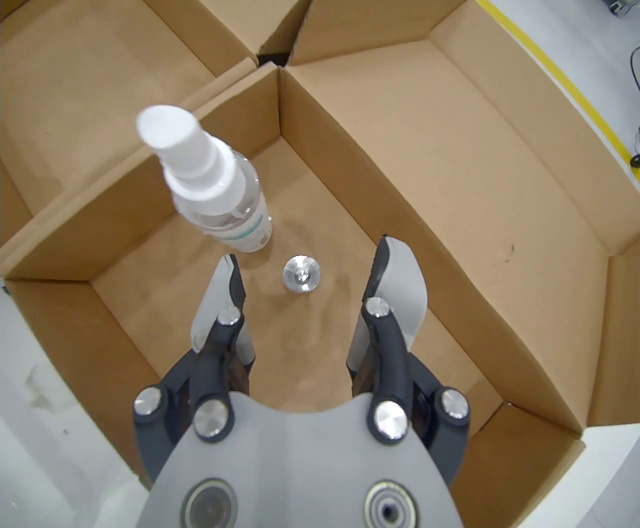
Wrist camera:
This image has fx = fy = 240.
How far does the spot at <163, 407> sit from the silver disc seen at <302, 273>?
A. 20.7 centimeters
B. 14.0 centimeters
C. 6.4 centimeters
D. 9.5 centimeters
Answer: B. 14.0 centimeters
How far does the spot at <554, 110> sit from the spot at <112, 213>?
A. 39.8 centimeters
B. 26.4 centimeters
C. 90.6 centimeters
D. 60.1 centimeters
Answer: A. 39.8 centimeters
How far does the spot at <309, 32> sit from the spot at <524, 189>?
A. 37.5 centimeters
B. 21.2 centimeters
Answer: B. 21.2 centimeters
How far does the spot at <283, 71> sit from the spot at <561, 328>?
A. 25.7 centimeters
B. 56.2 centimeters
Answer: A. 25.7 centimeters
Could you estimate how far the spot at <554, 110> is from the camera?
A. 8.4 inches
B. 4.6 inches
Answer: A. 8.4 inches
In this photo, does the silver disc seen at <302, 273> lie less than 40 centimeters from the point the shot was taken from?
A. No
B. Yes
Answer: B. Yes
